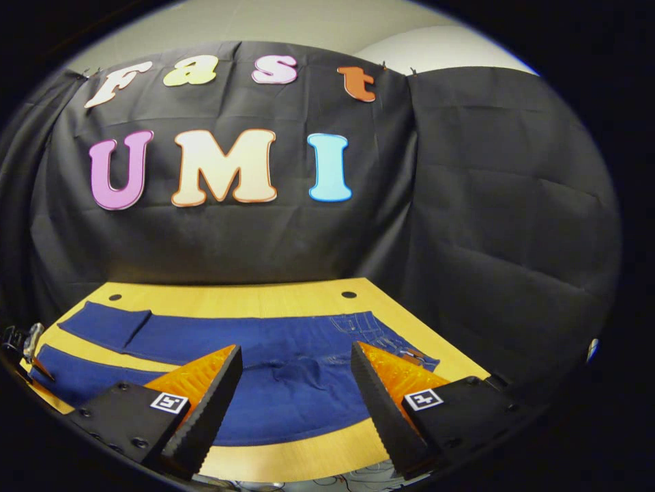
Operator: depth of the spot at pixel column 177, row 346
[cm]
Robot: approximately 34.9 cm
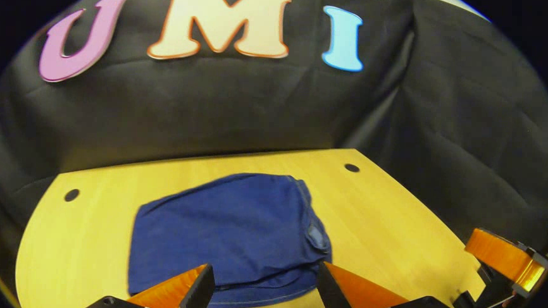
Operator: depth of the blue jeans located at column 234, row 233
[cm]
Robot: approximately 29.4 cm
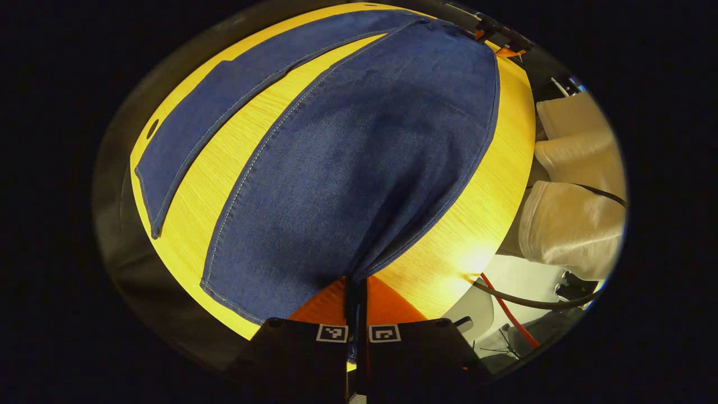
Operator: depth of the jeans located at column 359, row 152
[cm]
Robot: approximately 13.0 cm
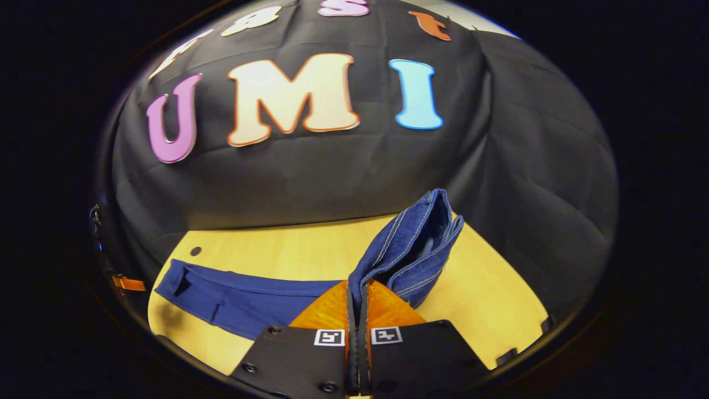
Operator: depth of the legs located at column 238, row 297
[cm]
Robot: approximately 30.7 cm
